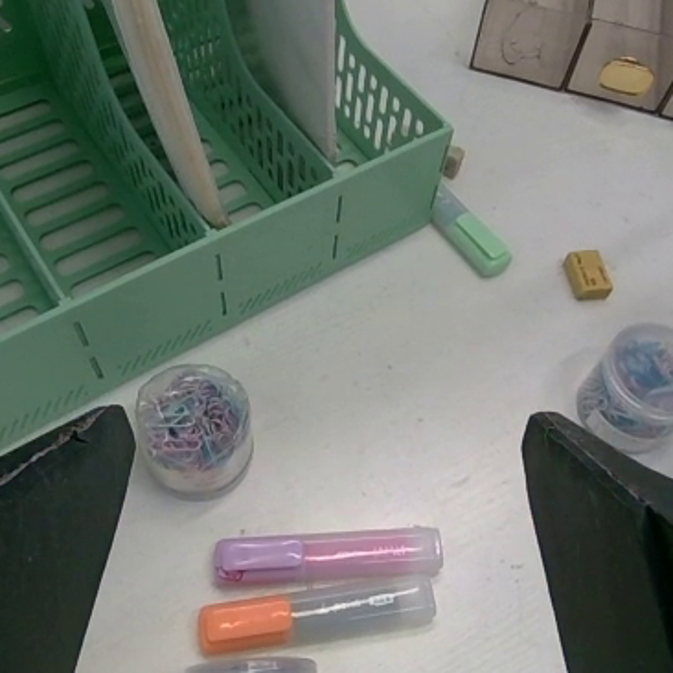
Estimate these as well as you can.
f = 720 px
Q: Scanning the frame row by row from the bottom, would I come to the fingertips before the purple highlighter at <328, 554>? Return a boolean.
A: False.
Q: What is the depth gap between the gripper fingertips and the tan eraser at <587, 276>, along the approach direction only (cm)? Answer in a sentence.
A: The fingertips would come level with the tan eraser at <587, 276> after a forward move of 25.7 centimeters.
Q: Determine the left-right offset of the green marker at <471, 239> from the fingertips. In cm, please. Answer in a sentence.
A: To line the gripper up with the green marker at <471, 239>, it needs to move 8.4 centimeters right.
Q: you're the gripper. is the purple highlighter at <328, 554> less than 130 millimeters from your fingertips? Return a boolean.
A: false
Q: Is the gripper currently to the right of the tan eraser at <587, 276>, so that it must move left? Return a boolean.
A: false
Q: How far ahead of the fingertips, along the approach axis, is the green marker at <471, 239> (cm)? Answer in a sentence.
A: Counting only the direction the gripper points, the green marker at <471, 239> is ahead of the jaw tips by 27.9 centimeters.
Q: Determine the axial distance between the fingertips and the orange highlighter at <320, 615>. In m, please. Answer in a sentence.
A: The approach depth from the fingertips to the orange highlighter at <320, 615> is about 0.040 meters.
